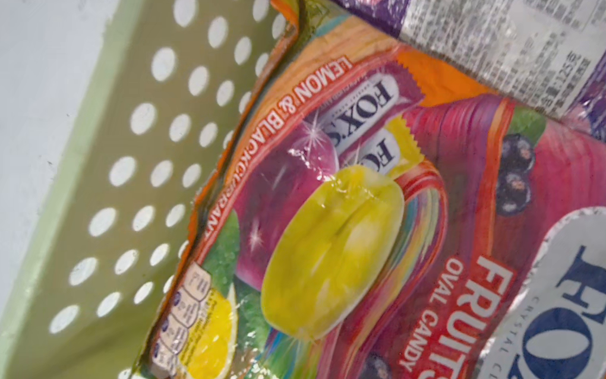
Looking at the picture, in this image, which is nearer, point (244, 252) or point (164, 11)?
point (164, 11)

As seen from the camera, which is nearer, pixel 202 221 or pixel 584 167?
pixel 584 167

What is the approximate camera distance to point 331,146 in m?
0.132

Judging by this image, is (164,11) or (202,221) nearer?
(164,11)

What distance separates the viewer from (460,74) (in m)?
0.122

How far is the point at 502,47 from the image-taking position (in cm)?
11.9

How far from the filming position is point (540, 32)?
4.51 inches

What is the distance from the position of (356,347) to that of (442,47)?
97 mm

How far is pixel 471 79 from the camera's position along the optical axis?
0.121 metres

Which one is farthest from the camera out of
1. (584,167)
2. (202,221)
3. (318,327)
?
(202,221)

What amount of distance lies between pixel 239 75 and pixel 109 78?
50mm

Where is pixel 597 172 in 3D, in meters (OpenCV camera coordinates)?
(0.090, -0.005, 0.109)

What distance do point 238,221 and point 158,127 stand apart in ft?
0.123

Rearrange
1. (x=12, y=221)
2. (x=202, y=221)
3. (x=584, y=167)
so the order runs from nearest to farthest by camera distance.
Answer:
1. (x=584, y=167)
2. (x=202, y=221)
3. (x=12, y=221)

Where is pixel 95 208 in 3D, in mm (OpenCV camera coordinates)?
(-59, 6, 126)

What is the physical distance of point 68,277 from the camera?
0.418ft

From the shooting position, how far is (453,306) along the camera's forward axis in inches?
4.77

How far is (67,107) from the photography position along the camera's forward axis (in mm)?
205

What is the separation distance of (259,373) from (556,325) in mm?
99

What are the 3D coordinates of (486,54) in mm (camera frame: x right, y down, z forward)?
(59, -40, 122)

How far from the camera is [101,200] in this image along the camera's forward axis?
0.126 m

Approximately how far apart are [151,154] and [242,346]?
6.7 cm

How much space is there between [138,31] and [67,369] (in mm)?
100
